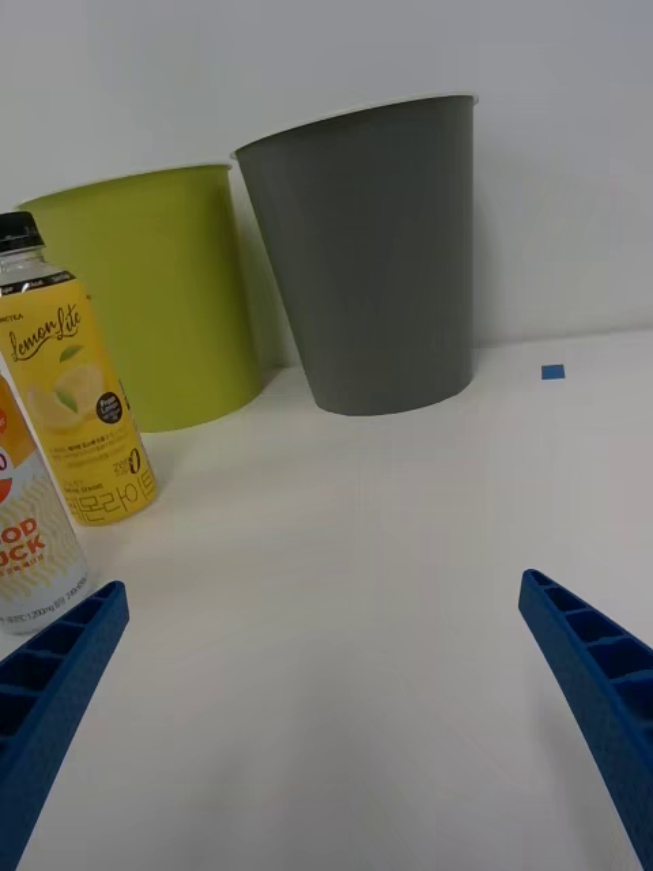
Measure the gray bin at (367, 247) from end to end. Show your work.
Actual size: about 22.9 cm
Endpoints: (352, 114), (436, 401)
Apparent size = sqrt((436 - 352)^2 + (401 - 114)^2) = 299 px
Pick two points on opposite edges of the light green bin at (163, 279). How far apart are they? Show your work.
Actual size: about 22.7 cm
Endpoints: (123, 178), (165, 429)
Apparent size = sqrt((165 - 123)^2 + (429 - 178)^2) = 254 px
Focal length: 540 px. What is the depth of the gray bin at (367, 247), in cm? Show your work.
Distance from the camera = focal length * actual size / apparent size = 540 * 22.9 / 299 = 41.4 cm
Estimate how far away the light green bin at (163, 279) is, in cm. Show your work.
Distance from the camera = focal length * actual size / apparent size = 540 * 22.7 / 254 = 48.3 cm
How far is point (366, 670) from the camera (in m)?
0.22
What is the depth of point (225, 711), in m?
0.21
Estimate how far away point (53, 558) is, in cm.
27.4
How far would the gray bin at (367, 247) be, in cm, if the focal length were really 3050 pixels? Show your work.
Distance from the camera = focal length * actual size / apparent size = 3050 * 22.9 / 299 = 233.6 cm
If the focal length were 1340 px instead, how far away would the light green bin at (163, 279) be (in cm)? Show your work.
Distance from the camera = focal length * actual size / apparent size = 1340 * 22.7 / 254 = 119.8 cm
